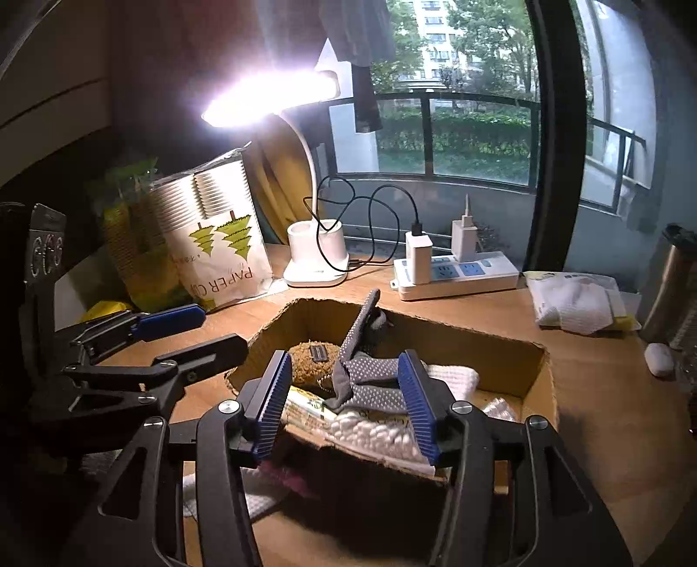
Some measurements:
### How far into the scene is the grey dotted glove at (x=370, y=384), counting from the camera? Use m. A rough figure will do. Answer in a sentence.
In camera coordinates, the grey dotted glove at (x=370, y=384) has a depth of 0.20m.

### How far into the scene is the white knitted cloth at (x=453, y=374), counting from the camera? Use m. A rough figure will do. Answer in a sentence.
In camera coordinates, the white knitted cloth at (x=453, y=374) has a depth of 0.20m.

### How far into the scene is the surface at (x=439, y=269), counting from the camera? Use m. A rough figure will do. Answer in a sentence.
In camera coordinates, the surface at (x=439, y=269) has a depth of 0.37m.

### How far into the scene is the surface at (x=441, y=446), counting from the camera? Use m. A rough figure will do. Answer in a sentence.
In camera coordinates, the surface at (x=441, y=446) has a depth of 0.07m.

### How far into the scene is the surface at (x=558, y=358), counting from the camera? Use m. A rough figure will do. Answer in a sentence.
In camera coordinates, the surface at (x=558, y=358) has a depth of 0.23m.

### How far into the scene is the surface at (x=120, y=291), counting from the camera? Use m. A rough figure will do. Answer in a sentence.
In camera coordinates, the surface at (x=120, y=291) has a depth of 0.38m.

